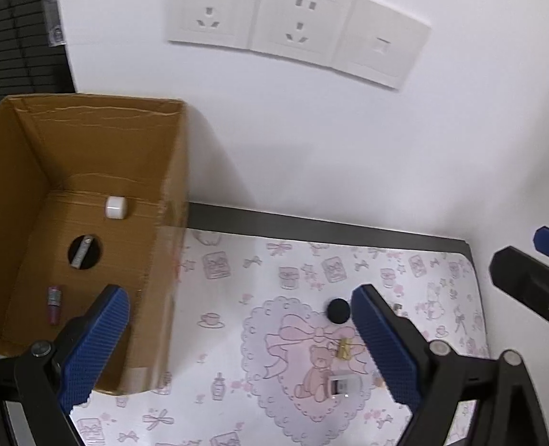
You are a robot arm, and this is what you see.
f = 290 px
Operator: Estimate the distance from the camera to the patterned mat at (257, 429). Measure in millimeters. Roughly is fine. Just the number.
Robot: 329
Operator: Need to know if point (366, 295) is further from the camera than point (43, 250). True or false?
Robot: False
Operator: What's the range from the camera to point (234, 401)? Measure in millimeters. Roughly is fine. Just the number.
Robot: 344
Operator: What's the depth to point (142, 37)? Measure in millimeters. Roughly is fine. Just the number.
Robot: 232
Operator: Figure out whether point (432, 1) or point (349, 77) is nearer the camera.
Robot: point (432, 1)
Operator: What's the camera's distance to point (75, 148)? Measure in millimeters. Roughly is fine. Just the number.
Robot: 349
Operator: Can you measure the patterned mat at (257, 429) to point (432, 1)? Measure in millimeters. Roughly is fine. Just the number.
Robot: 538
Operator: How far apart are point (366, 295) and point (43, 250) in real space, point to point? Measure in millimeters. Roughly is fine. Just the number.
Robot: 469
